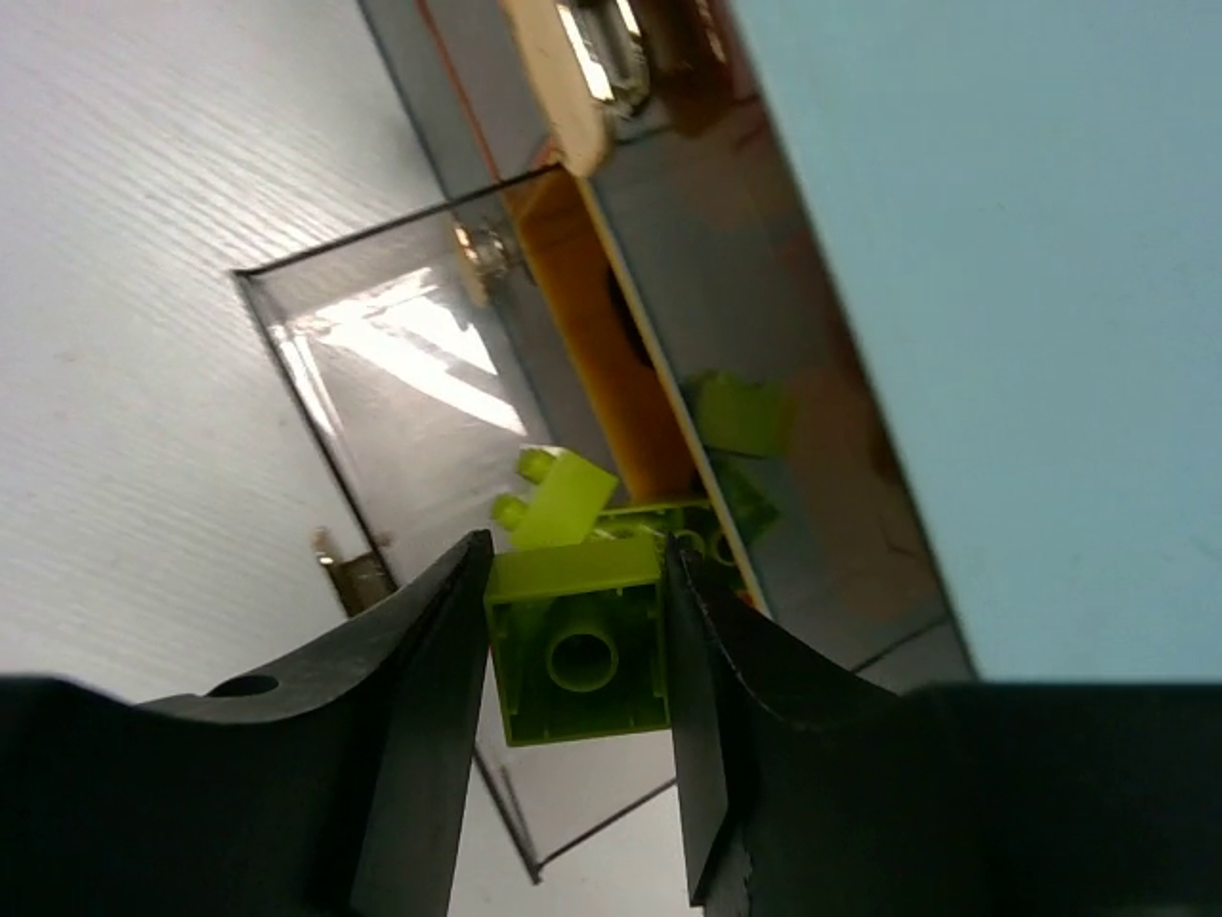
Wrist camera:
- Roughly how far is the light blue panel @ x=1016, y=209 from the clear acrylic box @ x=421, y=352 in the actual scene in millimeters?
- 245 millimeters
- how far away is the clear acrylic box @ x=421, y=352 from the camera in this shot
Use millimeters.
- 315 millimeters
